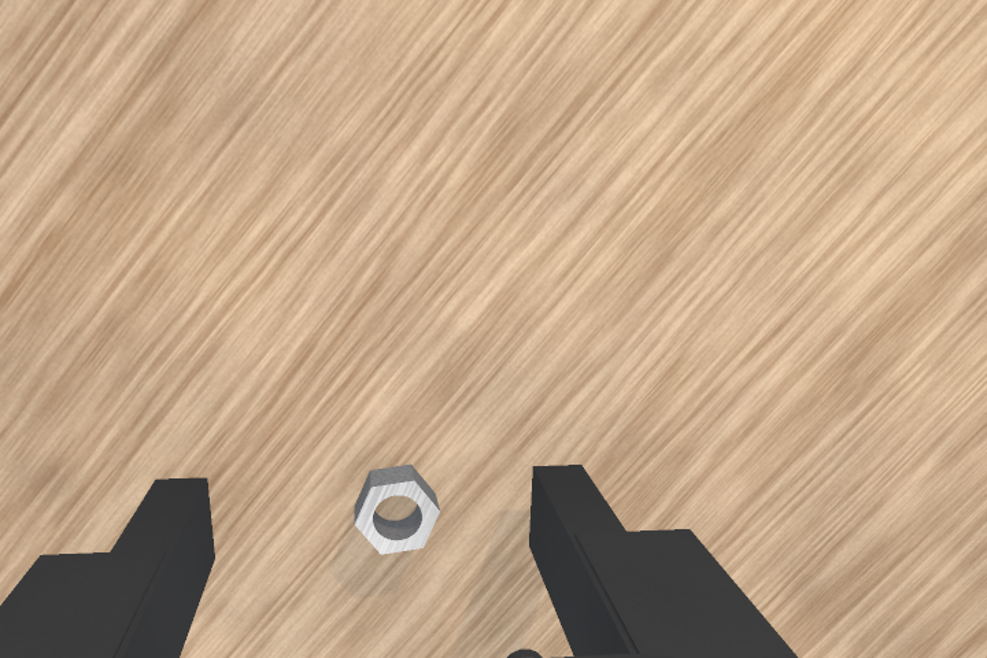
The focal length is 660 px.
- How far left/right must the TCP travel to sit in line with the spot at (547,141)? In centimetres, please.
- 3.6cm right
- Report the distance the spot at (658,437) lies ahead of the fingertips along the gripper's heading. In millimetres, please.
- 8mm
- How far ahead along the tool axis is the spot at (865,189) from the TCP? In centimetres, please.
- 1.2cm
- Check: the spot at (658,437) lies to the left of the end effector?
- no
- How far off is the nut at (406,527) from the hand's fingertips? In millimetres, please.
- 9mm
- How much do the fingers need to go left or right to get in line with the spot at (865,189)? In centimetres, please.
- 10.6cm right
